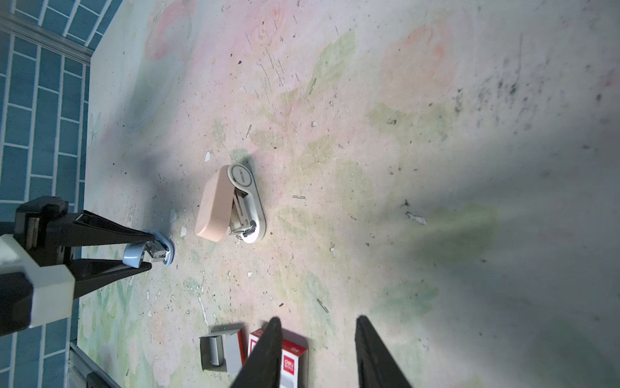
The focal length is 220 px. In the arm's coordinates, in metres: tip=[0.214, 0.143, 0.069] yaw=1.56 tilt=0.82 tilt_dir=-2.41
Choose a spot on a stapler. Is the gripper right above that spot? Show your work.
Stapler: at (231, 208)
Spot straight below the gripper: (365, 294)
Gap right in the picture ≈ -0.096 m
Gap up in the picture ≈ 0.055 m
Picture right, in the arm's axes = (cos(yaw), sin(yaw)) = (cos(1.56), sin(1.56)) = (0.011, 1.000)
Picture up, in the arm's axes = (-sin(yaw), cos(yaw)) = (-1.000, 0.011)
Move = gap right × picture right + gap up × picture up = -0.096 × (0.011, 1.000) + 0.055 × (-1.000, 0.011) = (-0.056, -0.095) m
Goal = tip + move = (0.214, 0.143) + (-0.056, -0.095) = (0.158, 0.048) m
Length of the move = √((-0.056)² + (-0.095)²) = 0.110 m
Lined up (within 0.02 m)? 0.110 ≥ 0.02, so no
